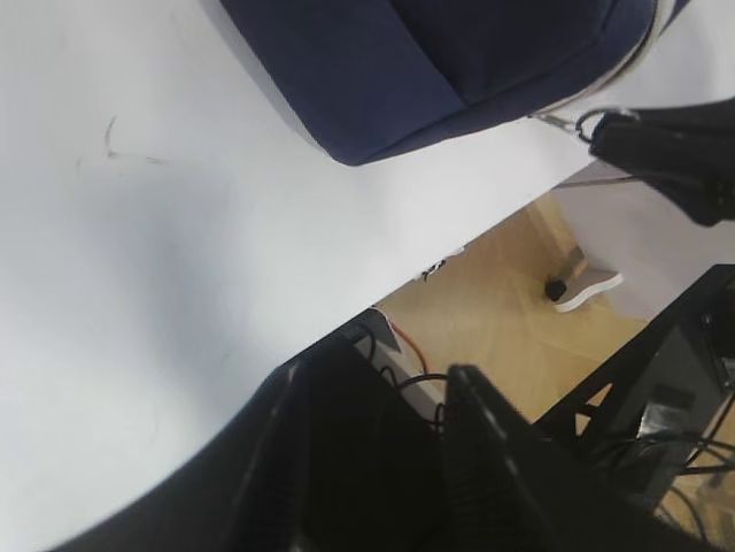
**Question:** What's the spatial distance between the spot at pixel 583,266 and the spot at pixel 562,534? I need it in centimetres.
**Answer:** My estimate is 149.5 centimetres.

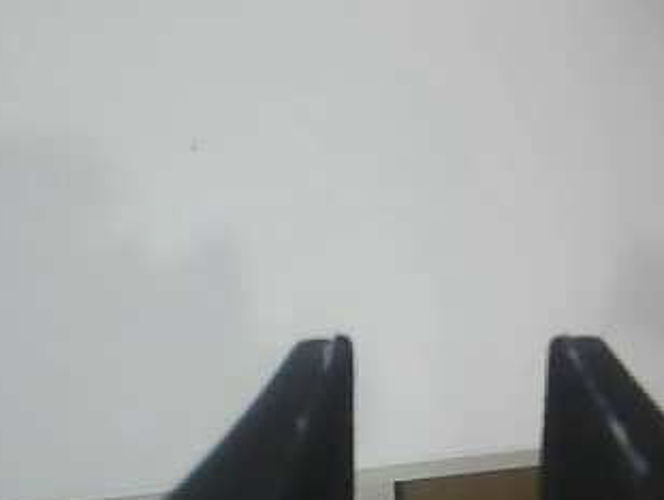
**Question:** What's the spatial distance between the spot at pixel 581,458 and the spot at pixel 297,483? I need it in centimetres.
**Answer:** My estimate is 2.6 centimetres.

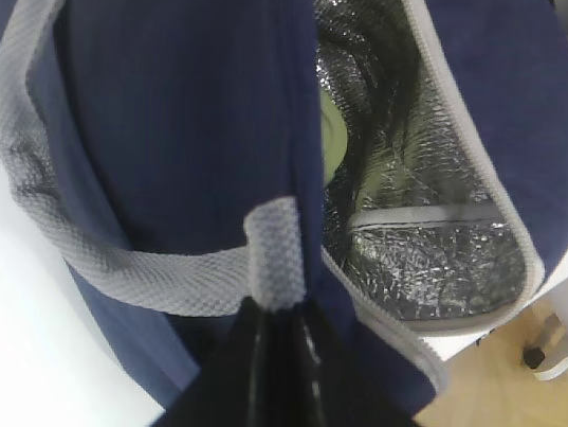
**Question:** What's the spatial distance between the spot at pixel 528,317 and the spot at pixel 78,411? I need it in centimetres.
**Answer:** My estimate is 138.2 centimetres.

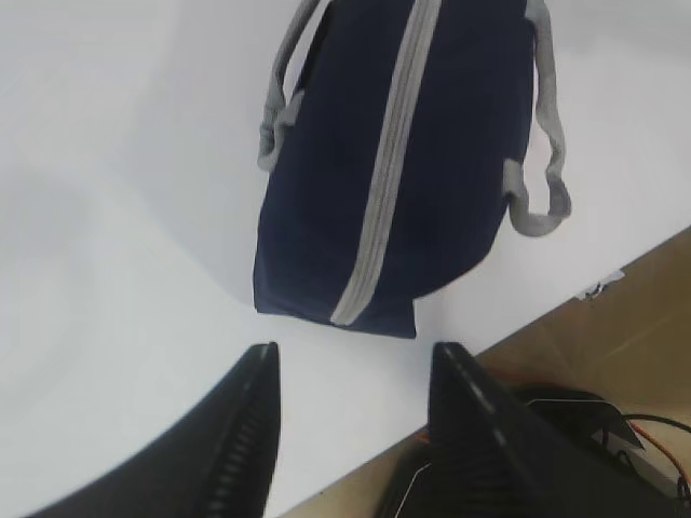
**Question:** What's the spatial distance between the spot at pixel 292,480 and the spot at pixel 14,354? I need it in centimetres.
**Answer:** My estimate is 24.6 centimetres.

